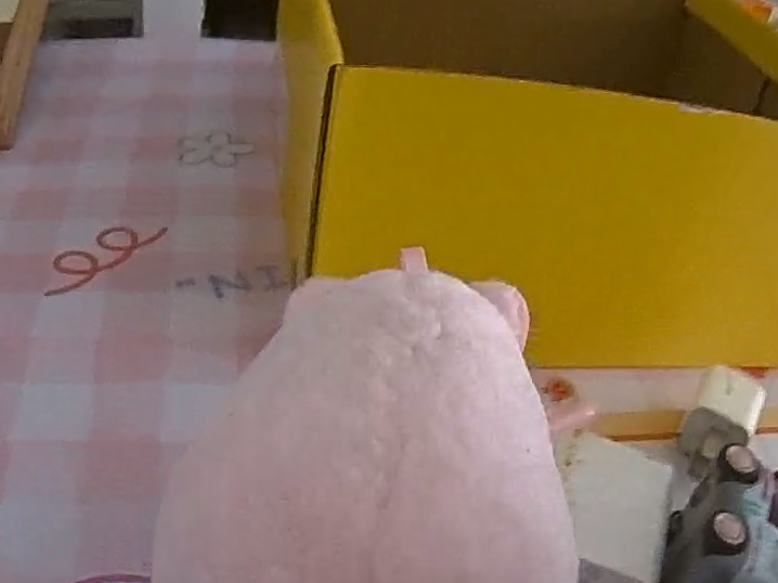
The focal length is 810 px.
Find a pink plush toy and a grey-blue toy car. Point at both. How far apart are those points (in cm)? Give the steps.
Pink plush toy: pixel (367, 523), depth ≈ 11.0 cm
Grey-blue toy car: pixel (730, 562), depth ≈ 20.6 cm
Gap across the image ≈ 10.5 cm
Depth gap = 20.6 − 11.0 = 9.6 cm
Straight-line distance = √(gap across the image² + depth gap²) = √(10.5² + 9.6²) = 14.2 cm
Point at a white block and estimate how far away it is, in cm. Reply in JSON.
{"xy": [621, 508], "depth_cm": 23.2}
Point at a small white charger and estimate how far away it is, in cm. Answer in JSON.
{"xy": [724, 405], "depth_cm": 27.3}
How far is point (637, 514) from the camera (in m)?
0.231
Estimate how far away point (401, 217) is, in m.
0.250
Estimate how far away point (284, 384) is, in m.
0.124
